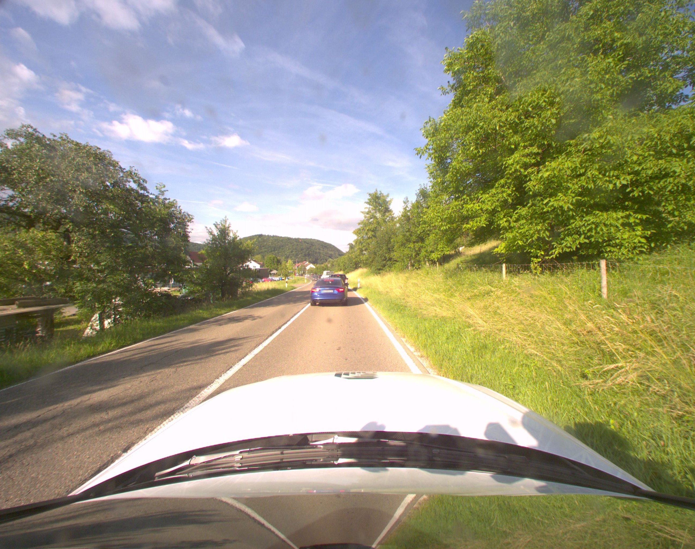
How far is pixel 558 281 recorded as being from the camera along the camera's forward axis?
23.6 feet

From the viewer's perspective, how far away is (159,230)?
390 inches

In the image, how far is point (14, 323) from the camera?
6755mm

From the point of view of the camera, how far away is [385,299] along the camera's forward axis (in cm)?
1295

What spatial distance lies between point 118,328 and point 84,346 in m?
2.93

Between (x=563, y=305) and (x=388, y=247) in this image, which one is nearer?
(x=563, y=305)

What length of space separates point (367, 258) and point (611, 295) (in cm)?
3727

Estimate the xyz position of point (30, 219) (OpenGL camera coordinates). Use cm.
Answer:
(-1023, 168, -828)

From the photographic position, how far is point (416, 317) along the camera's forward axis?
842cm

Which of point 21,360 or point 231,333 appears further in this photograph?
point 231,333

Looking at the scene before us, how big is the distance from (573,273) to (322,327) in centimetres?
812

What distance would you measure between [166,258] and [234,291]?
26.7ft

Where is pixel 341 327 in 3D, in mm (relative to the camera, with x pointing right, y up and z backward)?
(-322, -1566, -7527)

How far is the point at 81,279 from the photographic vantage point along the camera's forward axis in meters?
8.88

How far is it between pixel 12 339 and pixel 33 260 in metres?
1.85

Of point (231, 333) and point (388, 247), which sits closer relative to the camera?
point (231, 333)

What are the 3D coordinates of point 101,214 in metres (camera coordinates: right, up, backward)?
(-8.67, 2.01, -8.97)

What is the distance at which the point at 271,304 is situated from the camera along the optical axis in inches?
541

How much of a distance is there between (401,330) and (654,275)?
21.8 ft

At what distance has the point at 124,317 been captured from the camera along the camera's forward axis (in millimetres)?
8389

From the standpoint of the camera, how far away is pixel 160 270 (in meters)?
11.6

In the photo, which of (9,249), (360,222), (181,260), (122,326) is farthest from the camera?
(360,222)

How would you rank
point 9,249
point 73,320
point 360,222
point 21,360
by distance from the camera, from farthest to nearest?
point 360,222 → point 73,320 → point 9,249 → point 21,360
